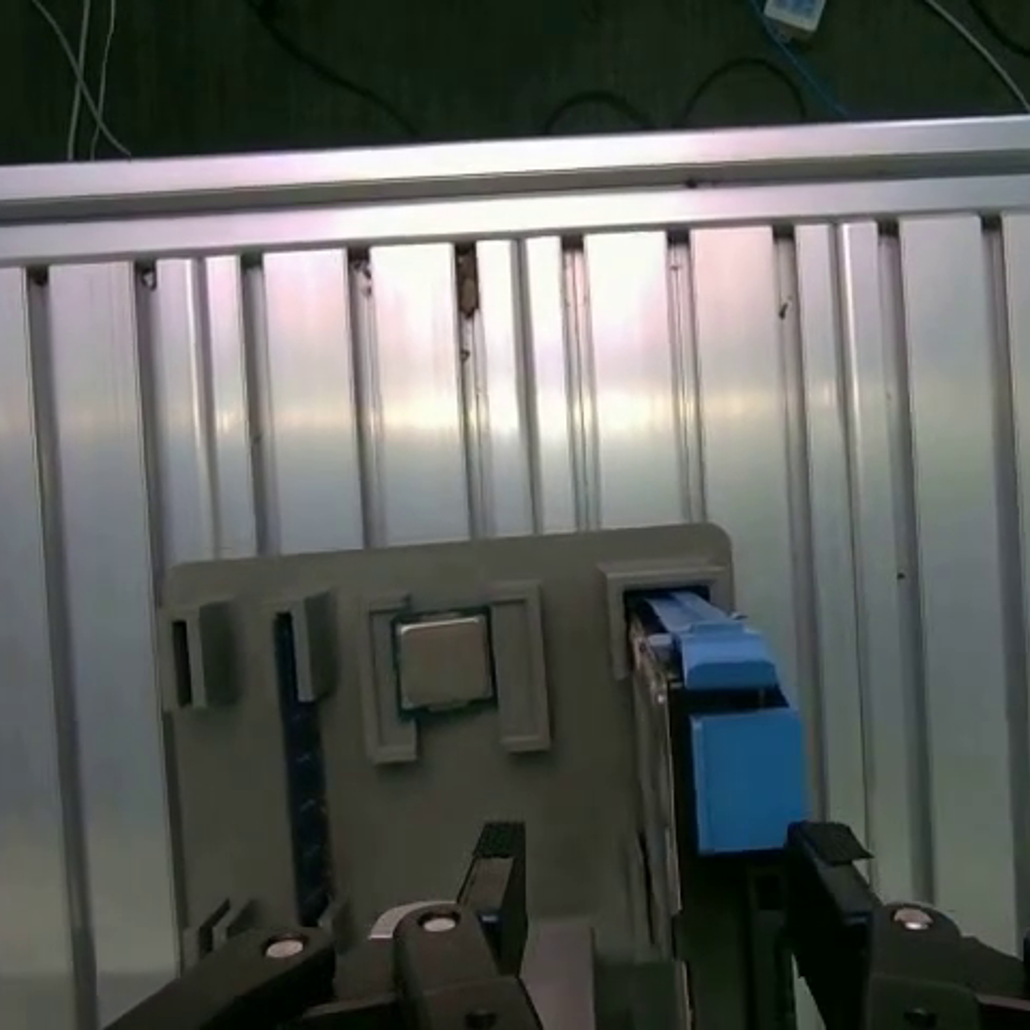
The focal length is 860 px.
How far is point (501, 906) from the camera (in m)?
0.12
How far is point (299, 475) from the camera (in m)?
0.32
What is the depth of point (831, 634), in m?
0.32
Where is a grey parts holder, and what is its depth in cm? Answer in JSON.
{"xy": [376, 702], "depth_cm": 30.0}
